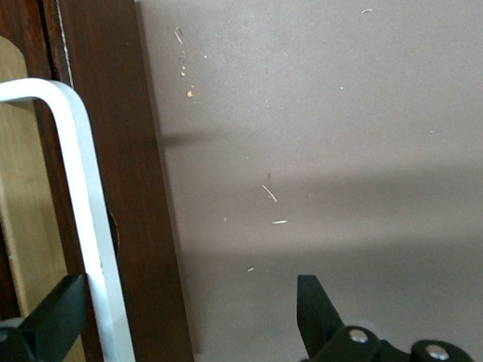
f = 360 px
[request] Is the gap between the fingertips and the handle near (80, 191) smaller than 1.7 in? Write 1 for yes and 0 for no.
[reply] 0
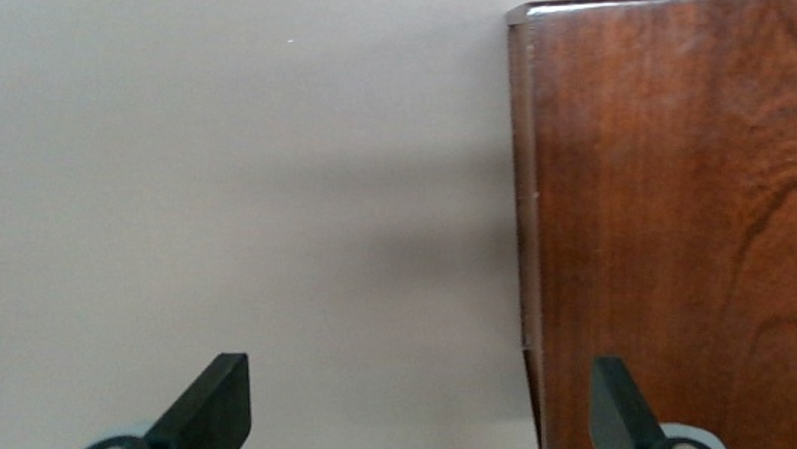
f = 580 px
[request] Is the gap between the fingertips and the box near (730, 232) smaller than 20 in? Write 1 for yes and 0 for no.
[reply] 1
